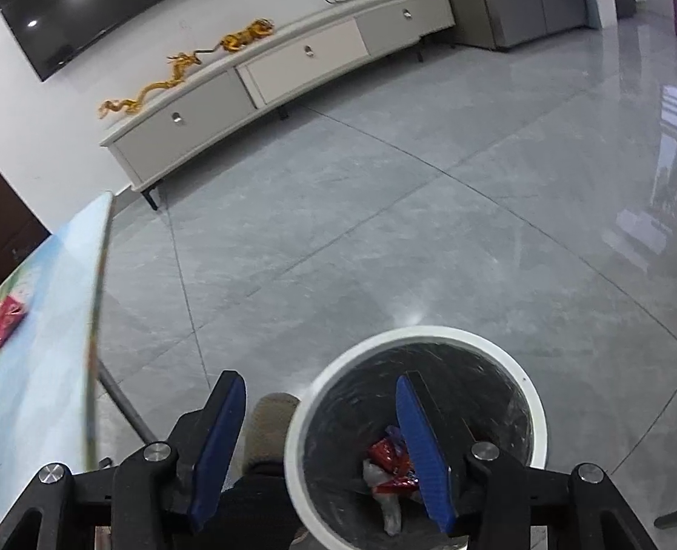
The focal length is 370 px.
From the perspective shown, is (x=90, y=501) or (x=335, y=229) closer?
(x=90, y=501)

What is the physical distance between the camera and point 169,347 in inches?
35.37

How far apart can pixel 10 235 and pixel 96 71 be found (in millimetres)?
1492

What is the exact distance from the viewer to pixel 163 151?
1.398m

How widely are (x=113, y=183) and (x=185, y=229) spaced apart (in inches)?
29.17

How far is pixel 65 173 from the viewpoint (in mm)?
1451

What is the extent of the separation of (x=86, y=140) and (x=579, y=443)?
2.089 meters

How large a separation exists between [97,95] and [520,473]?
6.339 ft

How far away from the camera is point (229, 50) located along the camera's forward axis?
1411 millimetres

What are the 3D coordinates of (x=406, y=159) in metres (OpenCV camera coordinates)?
(0.214, -0.362, 1.116)

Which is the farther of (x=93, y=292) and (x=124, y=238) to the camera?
(x=124, y=238)

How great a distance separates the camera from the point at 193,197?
144.8 centimetres

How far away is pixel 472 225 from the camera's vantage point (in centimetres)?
84.3

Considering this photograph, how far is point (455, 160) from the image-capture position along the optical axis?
3.389ft

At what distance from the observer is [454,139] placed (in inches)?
43.78

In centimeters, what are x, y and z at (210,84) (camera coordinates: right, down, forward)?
(-52.1, -79.5, 133.6)

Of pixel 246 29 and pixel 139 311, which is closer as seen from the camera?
pixel 139 311
